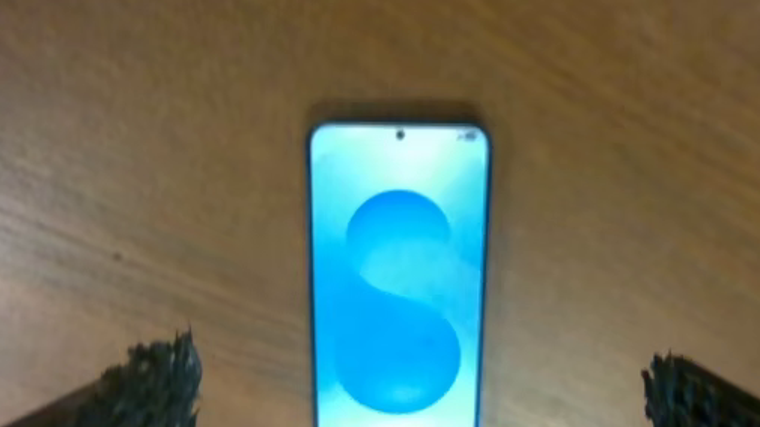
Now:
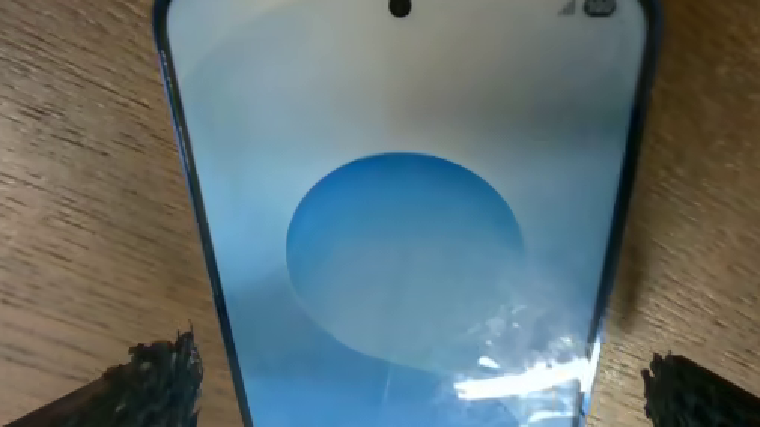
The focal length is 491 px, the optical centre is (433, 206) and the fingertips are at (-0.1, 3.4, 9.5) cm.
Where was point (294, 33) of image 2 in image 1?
[361, 147]
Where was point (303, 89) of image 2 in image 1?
[362, 168]
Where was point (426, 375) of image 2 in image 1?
[410, 306]
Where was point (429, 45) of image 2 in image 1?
[410, 150]
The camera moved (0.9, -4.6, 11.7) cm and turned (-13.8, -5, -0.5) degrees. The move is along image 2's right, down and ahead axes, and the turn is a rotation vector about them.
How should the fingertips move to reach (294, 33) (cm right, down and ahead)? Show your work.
Same point in image 1: (361, 147)
Lens distortion: small
Without the rotation = (361, 147) rotated by (13.8, 5, 0.5) degrees = (403, 22)
Parallax in x = 403 - 294 = 109 px
Pixels from centre = 403 - 433 = -30 px
Depth = (focal length * move right - pixels from centre * move ahead) / parallax = (491 * 0.9 - (-30) * 11.7) / 109 = (441.9 - (-351)) / 109 = 792.9 / 109 = 7.3 cm
Right of the camera = (x - centre x) * depth / focal length = (294 - 433) * 7.3 / 491 = -2.1 cm
Down from the camera = (y - centre y) * depth / focal length = (33 - 206) * 7.3 / 491 = -2.6 cm
Offset = (right, down, depth) - fingertips = (-2.1, -2.6, 7.3) - (-0.1, 3.4, 9.5) = (-2.0, -6.0, -2.2) cm
Between the fingers? no
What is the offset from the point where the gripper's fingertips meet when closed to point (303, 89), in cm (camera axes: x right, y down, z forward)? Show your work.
Same point in image 1: (362, 168)
Lens distortion: small
Without the rotation = (362, 168) rotated by (13.8, 5, 0.5) degrees = (404, 45)
Parallax in x = 404 - 303 = 101 px
Pixels from centre = 404 - 433 = -29 px
Depth = (focal length * move right - pixels from centre * move ahead) / parallax = (491 * 0.9 - (-29) * 11.7) / 101 = (441.9 - (-339.3)) / 101 = 781.2 / 101 = 7.7 cm
Right of the camera = (x - centre x) * depth / focal length = (303 - 433) * 7.7 / 491 = -2.0 cm
Down from the camera = (y - centre y) * depth / focal length = (89 - 206) * 7.7 / 491 = -1.8 cm
Offset = (right, down, depth) - fingertips = (-2.0, -1.8, 7.7) - (-0.1, 3.4, 9.5) = (-1.9, -5.2, -1.8) cm
Between the fingers? no
